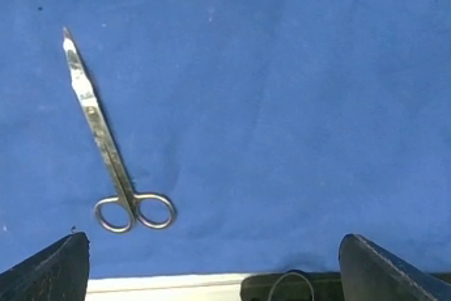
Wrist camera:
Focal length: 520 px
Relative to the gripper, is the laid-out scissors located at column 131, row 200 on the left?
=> yes
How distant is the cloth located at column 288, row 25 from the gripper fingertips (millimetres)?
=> 143 millimetres
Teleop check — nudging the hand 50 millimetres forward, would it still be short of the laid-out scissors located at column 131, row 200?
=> yes
